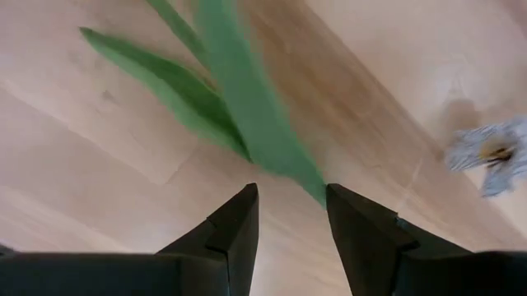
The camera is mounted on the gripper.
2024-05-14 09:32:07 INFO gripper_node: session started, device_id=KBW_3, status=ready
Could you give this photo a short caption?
Gripper above green leaf-like strips on a wooden surface
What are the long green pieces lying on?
The long green pieces are lying on a light wooden surface.
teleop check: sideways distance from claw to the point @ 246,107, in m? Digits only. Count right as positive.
-0.018
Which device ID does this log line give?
KBW_3
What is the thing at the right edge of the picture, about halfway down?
It looks like a pale grey flower-like shape with a yellowish-brown center.
